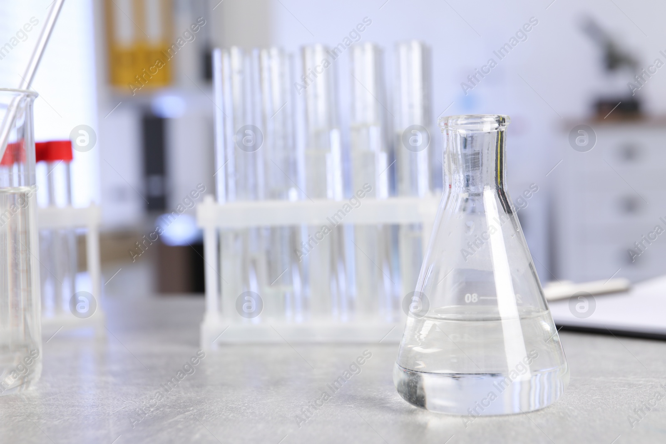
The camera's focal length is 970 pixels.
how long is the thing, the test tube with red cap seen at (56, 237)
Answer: 109 millimetres
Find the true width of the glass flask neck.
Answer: 28 millimetres
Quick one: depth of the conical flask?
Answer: 432 millimetres
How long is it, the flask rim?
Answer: 33 millimetres
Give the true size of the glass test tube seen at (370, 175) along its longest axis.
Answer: 165 millimetres
